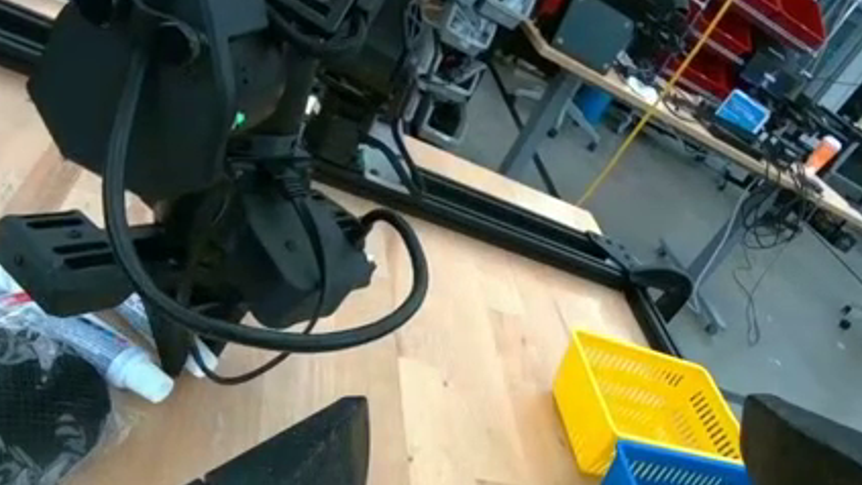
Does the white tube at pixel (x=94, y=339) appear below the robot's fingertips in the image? No
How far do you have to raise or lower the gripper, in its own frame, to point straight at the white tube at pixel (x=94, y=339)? Down 79 millimetres
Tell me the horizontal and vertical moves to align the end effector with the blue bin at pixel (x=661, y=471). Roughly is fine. Right 110 millimetres; down 216 millimetres
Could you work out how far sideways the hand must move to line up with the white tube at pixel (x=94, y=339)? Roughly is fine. Left 218 millimetres
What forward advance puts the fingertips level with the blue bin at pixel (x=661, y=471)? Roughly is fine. 300 millimetres
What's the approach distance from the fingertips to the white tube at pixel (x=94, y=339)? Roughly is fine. 218 millimetres
